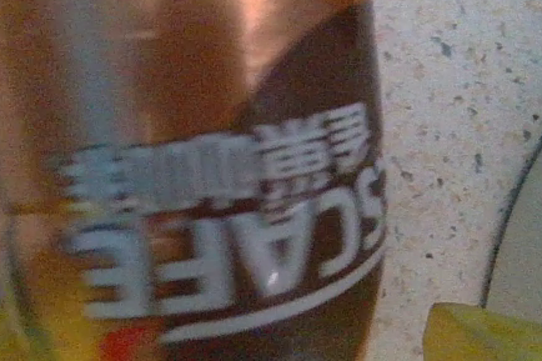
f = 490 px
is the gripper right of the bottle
Yes

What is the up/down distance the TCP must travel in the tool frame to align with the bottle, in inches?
Up 2.4 inches

